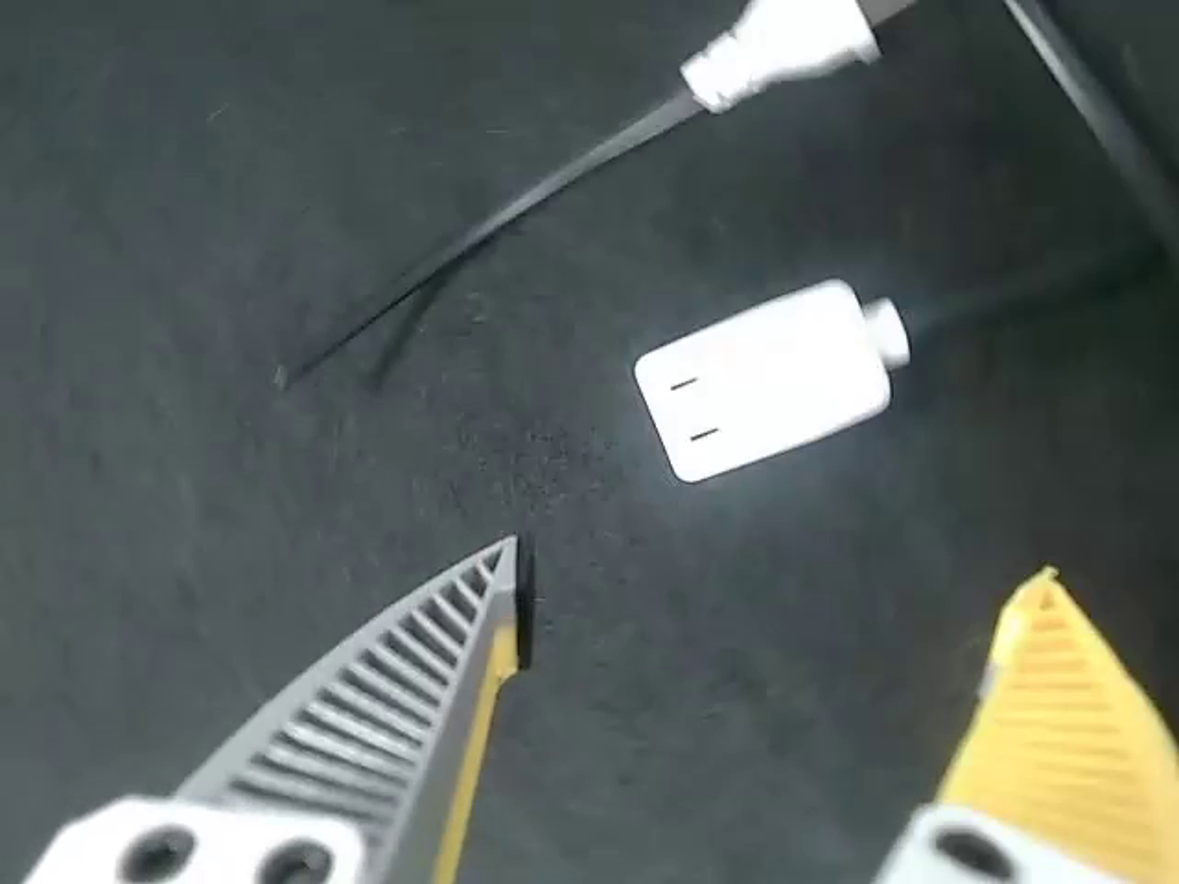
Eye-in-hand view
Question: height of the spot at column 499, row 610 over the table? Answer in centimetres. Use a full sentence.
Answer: Measured up from the table, the spot at column 499, row 610 is at 10.1 cm.

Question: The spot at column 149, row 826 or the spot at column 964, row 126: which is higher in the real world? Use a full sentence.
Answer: The one that's higher is the spot at column 149, row 826.

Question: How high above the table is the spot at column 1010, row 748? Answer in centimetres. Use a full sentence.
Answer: The spot at column 1010, row 748 is 10.3 cm above the table.

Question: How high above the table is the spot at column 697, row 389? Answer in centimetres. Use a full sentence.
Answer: Relative to the table, the height of the spot at column 697, row 389 is 2.2 cm.

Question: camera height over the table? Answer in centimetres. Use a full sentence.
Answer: The camera is 20.2 cm above the table.

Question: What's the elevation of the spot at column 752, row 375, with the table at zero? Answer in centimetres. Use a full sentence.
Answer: Relative to the table, the height of the spot at column 752, row 375 is 2.1 cm.

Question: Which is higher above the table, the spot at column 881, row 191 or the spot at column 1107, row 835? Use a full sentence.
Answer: Of the spot at column 881, row 191 and the spot at column 1107, row 835, the spot at column 1107, row 835 is higher.

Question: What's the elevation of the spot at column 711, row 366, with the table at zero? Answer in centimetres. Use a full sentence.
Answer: The spot at column 711, row 366 is 2.2 cm above the table.

